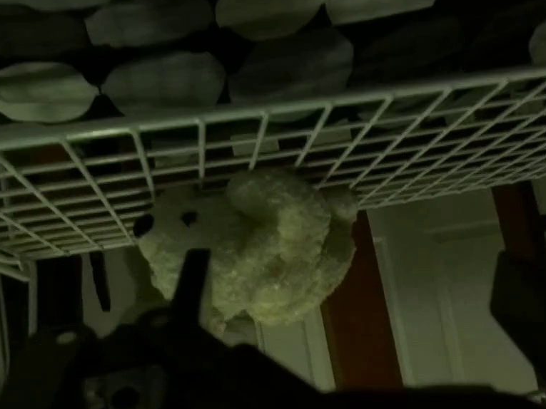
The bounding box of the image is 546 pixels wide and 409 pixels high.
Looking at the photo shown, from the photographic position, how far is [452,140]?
0.32 m

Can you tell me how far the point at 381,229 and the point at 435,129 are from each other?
137.4 cm

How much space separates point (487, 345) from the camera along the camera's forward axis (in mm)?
1647

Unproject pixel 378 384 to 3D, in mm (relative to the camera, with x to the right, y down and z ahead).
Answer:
(131, 224, 656)

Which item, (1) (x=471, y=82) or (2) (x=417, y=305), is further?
(2) (x=417, y=305)

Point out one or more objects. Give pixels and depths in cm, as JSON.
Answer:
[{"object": "teddy", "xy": [282, 249], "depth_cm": 30.1}]

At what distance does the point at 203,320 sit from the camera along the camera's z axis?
0.14 metres

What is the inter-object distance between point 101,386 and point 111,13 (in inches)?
13.11

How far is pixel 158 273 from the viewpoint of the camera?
28.3 cm

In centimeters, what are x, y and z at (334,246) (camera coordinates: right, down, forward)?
(4.1, 2.9, 35.7)

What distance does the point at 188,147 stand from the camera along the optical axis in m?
0.24

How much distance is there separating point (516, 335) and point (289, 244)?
0.544ft

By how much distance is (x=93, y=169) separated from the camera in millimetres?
258

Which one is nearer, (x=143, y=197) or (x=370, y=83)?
(x=143, y=197)

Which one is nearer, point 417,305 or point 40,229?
point 40,229

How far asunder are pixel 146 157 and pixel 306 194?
99 mm

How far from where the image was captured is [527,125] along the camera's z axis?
0.33 meters

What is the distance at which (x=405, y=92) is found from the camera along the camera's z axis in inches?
8.80
